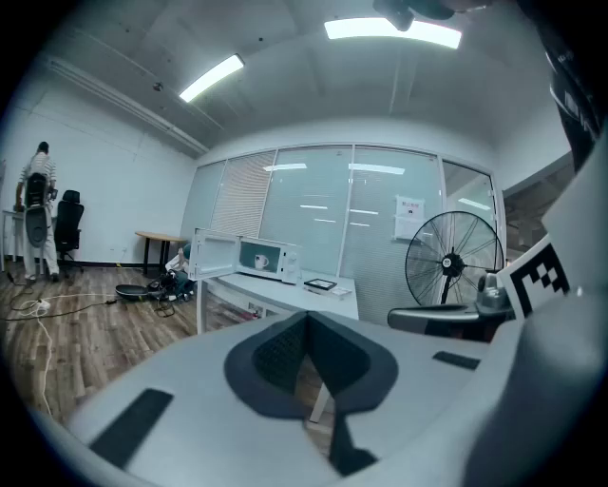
The cup at (261, 259) lies at roughly 0.96 m from the camera.
In this photo, of point (372, 141) and point (414, 277), the more distant one is point (372, 141).
The segment joining the cup at (261, 259) and point (222, 221) has a length of 1.61 m.
